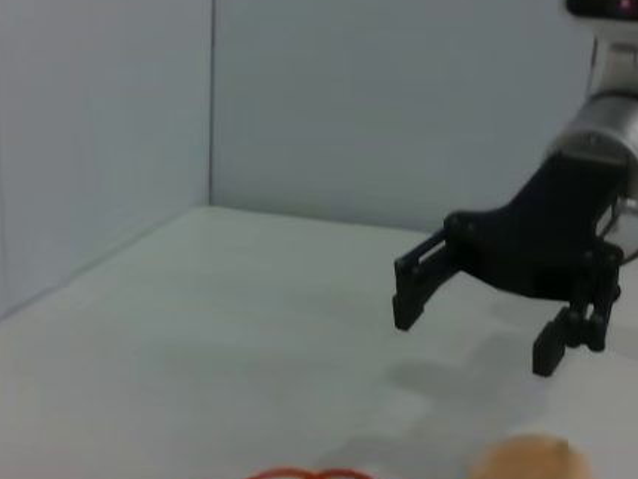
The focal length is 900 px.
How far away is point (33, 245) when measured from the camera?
0.695m

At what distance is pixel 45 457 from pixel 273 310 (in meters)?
0.266

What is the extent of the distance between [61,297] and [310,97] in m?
0.362

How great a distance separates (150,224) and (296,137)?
0.190 metres

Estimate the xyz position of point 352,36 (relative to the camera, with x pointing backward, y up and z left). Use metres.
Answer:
(-0.923, 0.204, -0.033)

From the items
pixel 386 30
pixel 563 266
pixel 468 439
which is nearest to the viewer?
pixel 563 266

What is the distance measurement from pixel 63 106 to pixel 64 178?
5.9 centimetres

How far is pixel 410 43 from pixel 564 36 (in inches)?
5.62

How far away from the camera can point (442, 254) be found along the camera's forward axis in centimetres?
47.2

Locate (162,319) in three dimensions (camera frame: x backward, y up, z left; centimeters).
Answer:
(-69.6, -6.3, 12.2)

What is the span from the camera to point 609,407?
61.8 centimetres

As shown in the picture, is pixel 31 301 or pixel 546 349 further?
pixel 31 301

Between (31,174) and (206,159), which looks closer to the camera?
(31,174)

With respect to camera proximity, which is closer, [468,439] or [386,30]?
[468,439]

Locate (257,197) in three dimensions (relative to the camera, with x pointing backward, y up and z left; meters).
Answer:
(-1.002, 0.046, 0.068)

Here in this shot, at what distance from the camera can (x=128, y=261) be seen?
81.5cm

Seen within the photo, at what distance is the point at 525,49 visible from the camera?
2.910ft

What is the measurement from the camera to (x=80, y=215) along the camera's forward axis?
0.757 meters

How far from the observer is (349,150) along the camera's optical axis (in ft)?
3.150

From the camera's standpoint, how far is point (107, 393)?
0.578 metres

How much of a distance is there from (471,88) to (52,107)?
0.419 m

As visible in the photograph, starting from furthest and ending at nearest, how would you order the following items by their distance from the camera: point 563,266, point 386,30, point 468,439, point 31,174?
point 386,30 > point 31,174 > point 468,439 > point 563,266

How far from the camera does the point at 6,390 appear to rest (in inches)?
22.48
